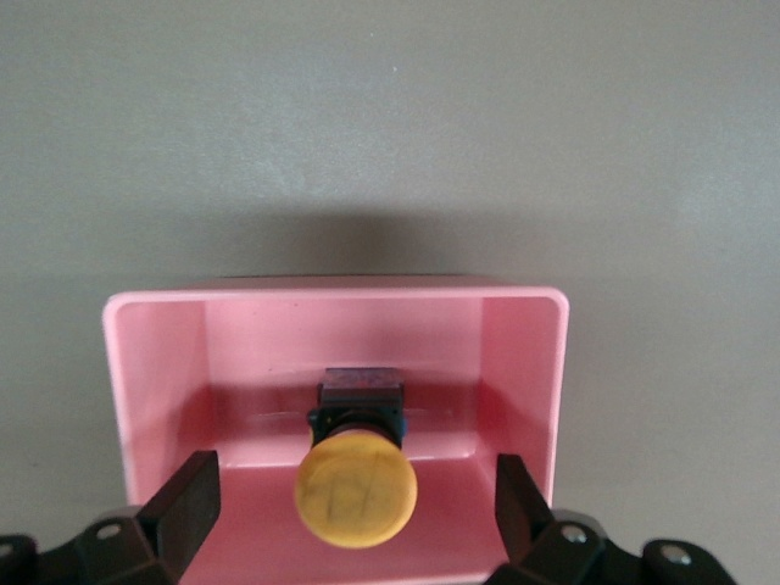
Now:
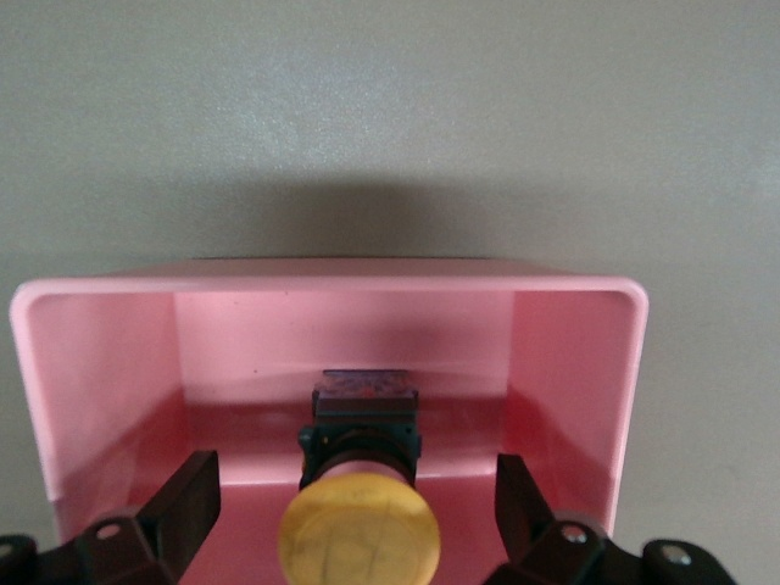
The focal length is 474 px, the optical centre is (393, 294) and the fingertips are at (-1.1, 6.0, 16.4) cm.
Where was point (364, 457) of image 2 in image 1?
[359, 427]
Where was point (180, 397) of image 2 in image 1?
[208, 391]
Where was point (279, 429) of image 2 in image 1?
[290, 416]
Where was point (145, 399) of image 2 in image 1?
[185, 389]
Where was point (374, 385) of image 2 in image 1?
[368, 379]
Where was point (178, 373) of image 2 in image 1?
[207, 370]
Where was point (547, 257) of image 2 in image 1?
[509, 273]
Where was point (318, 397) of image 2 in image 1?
[322, 389]
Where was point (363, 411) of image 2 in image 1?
[359, 397]
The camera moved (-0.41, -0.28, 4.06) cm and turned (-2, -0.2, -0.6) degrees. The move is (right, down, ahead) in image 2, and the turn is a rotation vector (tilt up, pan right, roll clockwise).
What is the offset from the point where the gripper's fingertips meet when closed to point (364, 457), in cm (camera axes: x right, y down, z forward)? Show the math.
Match in image 1: (359, 427)
Lens distortion: small
Corrected for the turn = (359, 427) rotated by (2, 0.2, 0.6) degrees = (360, 409)
Shift in y = 409 - 457 = -48 px
Pixels from centre = 409 - 294 = 115 px
Depth = (focal length * move down - pixels from centre * move ahead) / shift = (474 * (-0.28) - 115 * 4.06) / (-48) = (-132.72 - 466.9) / (-48) = -599.62 / (-48) = 12.5 cm
Right of the camera = (x - centre x) * depth / focal length = (364 - 393) * 12.5 / 474 = -0.8 cm
Down from the camera = (y - centre y) * depth / focal length = (457 - 294) * 12.5 / 474 = 4.3 cm
From the fingertips = (right, down, depth) - fingertips = (-0.8, 4.3, 12.5) - (-1.1, 6.0, 16.4) = (0.3, -1.7, -3.9) cm
Is that point where the fingertips would close? no
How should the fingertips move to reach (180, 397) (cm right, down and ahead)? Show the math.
Match in image 1: (208, 391)
Lens distortion: small
Corrected for the turn = (208, 391) rotated by (2, 0.2, 0.6) degrees = (210, 372)
Shift in x = 210 - 180 = 30 px
Pixels from centre = 210 - 393 = -183 px
Depth = (focal length * move right - pixels from centre * move ahead) / shift = (474 * (-0.41) - (-183) * 4.06) / 30 = (-194.34 - (-742.98)) / 30 = 548.64 / 30 = 18.3 cm
Right of the camera = (x - centre x) * depth / focal length = (180 - 393) * 18.3 / 474 = -8.2 cm
Down from the camera = (y - centre y) * depth / focal length = (397 - 294) * 18.3 / 474 = 4.0 cm
From the fingertips = (right, down, depth) - fingertips = (-8.2, 4.0, 18.3) - (-1.1, 6.0, 16.4) = (-7.1, -2.0, 1.9) cm
Is that point where the fingertips would close? no
